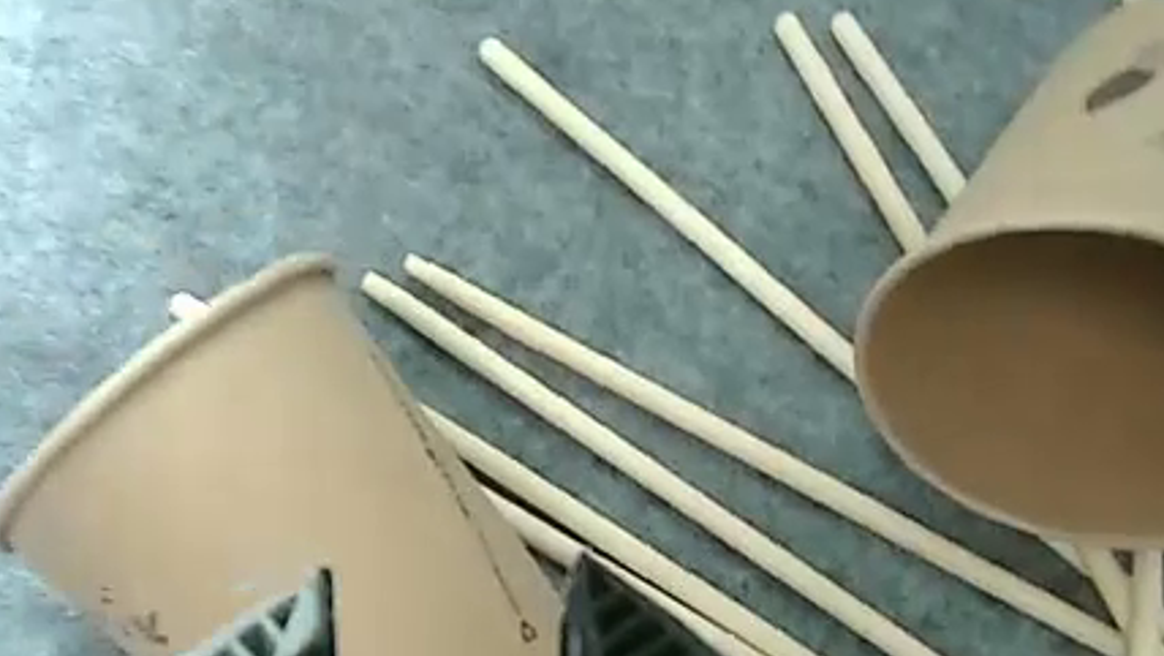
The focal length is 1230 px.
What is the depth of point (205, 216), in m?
0.251
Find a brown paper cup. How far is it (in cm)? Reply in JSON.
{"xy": [1100, 357], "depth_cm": 24.6}
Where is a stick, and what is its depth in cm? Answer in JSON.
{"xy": [507, 472], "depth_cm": 23.6}
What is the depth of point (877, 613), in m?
0.235
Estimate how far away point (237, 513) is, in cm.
16.7
